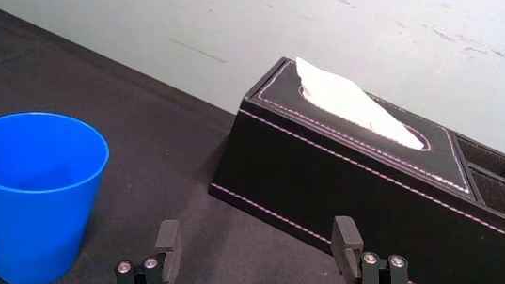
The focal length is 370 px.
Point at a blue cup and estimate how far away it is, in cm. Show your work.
Location: (34, 165)
Edges: (22, 113), (69, 269)
Span in pixels = √((69 - 22)² + (269 - 113)²) = 163 px
Actual span ≈ 9.2 cm
Depth = focal length × actual span / span in pixels = 370 × 9.2 / 163 = 20.9 cm
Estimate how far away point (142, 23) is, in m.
0.72
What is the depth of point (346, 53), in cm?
61.0
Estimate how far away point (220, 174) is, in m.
0.30
